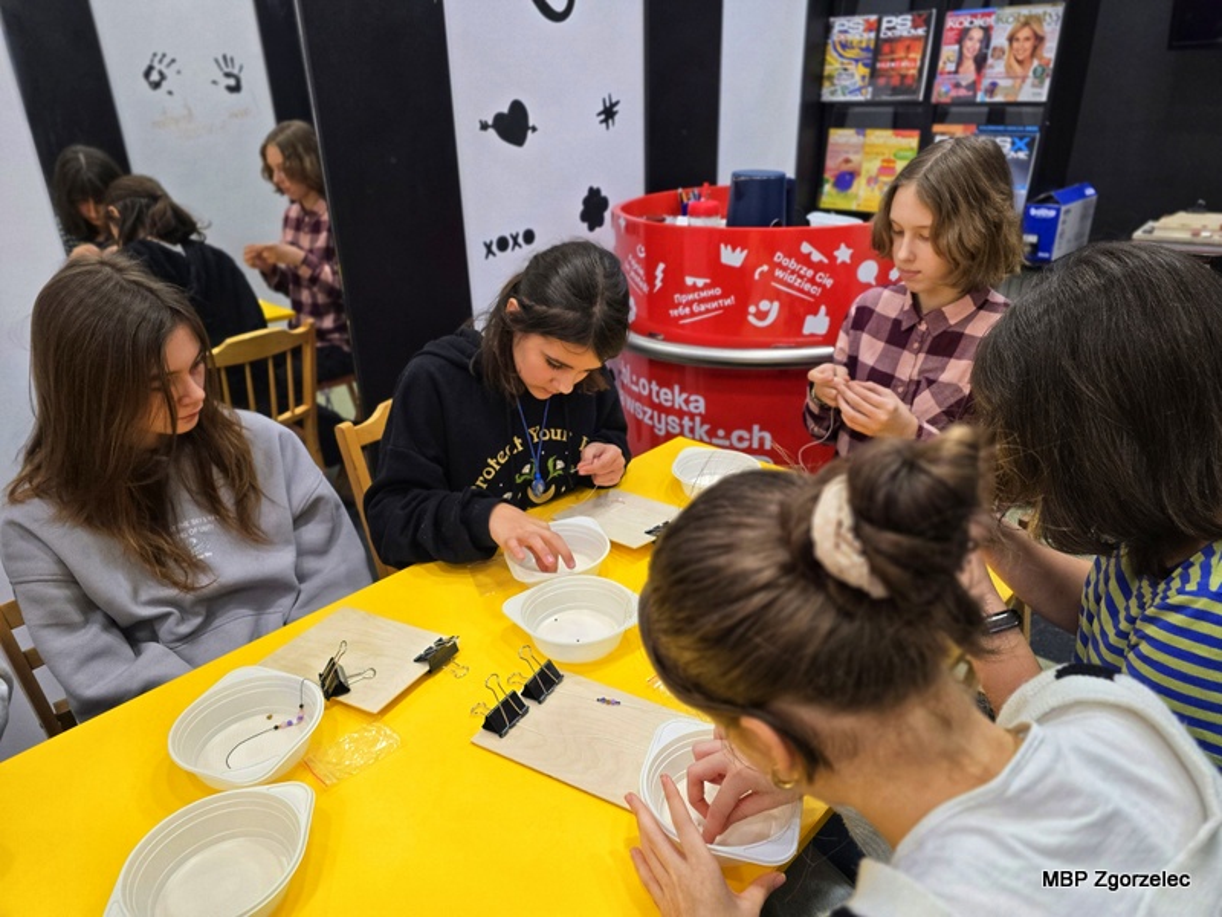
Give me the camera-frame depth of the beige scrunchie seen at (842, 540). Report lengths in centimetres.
60.2 cm

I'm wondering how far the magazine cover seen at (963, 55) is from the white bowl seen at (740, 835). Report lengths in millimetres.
2461 mm

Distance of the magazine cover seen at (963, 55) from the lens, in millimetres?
2607 mm

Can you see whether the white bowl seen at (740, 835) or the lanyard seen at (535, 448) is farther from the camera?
the lanyard

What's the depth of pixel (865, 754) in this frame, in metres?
0.671 m

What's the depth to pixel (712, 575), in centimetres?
64.2 cm

